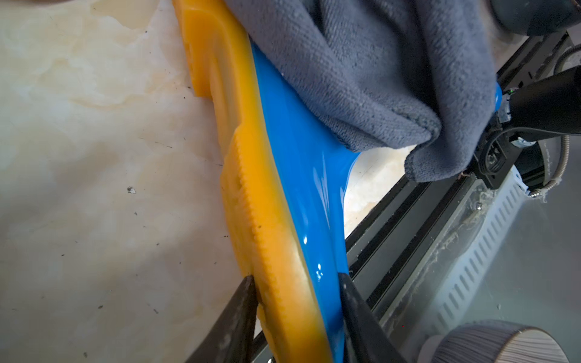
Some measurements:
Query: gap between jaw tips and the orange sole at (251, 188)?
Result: That's about 5.5 cm.
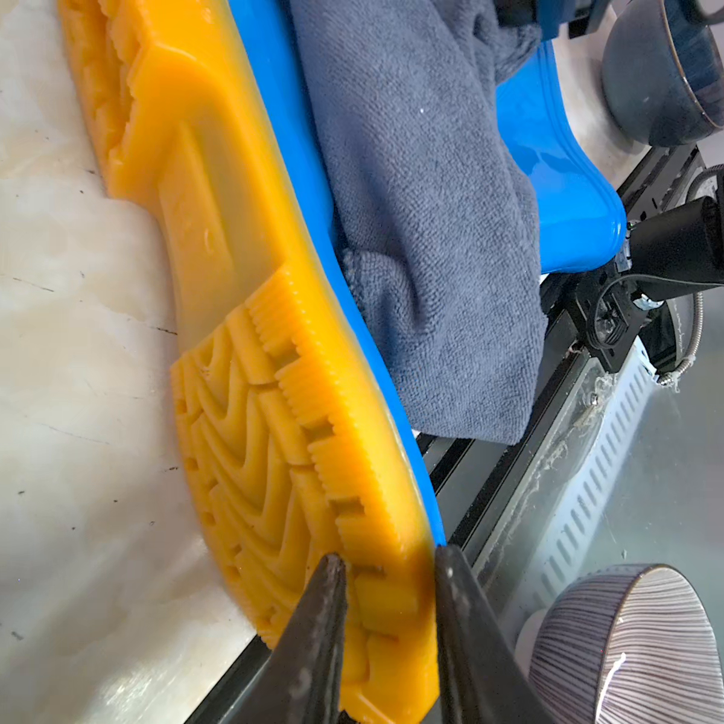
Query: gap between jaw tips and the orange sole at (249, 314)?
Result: That's about 6.6 cm.
